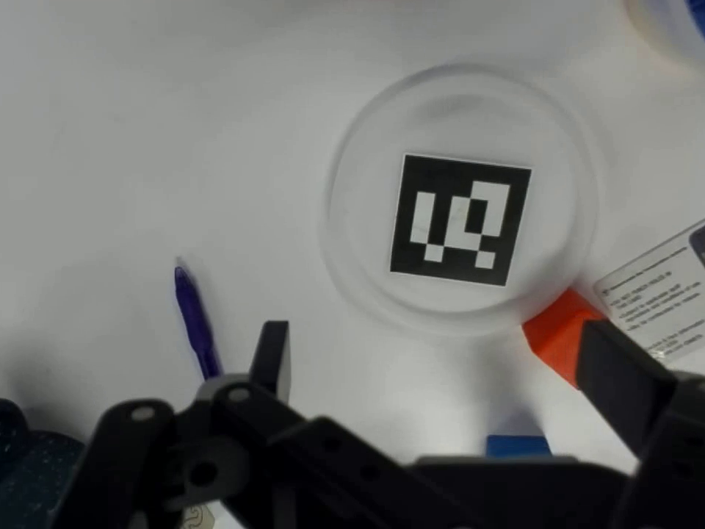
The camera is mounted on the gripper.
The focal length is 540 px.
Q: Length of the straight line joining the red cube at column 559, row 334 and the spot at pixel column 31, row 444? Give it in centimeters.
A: The distance is about 29.6 cm.
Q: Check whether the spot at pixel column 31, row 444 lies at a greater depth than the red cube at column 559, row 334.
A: Yes
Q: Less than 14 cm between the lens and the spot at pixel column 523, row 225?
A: No
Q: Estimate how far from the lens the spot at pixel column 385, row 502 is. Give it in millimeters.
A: Roughly 76 mm.
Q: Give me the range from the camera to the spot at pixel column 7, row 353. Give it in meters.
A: Estimated at 0.311 m.
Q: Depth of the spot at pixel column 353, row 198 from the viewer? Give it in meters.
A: The depth is 0.257 m.
